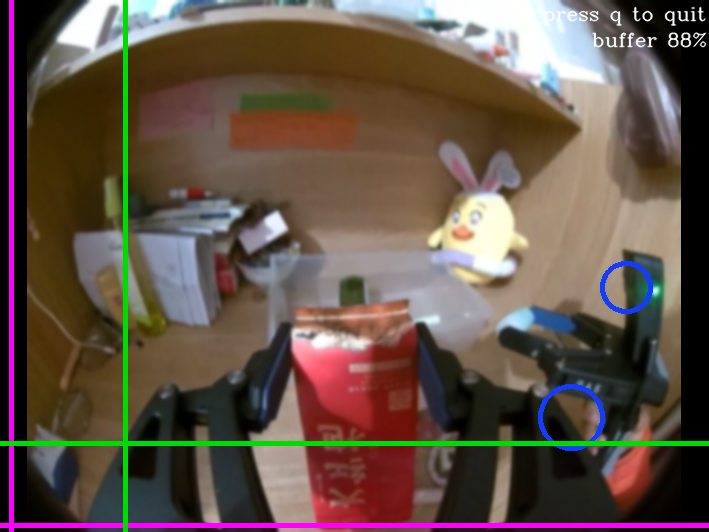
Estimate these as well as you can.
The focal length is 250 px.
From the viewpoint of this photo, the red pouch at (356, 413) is 10 centimetres away.
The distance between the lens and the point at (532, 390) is 6 centimetres.
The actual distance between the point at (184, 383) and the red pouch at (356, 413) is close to 24 centimetres.
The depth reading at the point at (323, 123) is 36 centimetres.
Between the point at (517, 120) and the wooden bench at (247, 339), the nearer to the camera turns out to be the wooden bench at (247, 339).
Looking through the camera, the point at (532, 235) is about 39 centimetres away.
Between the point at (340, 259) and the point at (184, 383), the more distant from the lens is the point at (340, 259).
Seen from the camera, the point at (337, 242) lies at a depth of 48 centimetres.
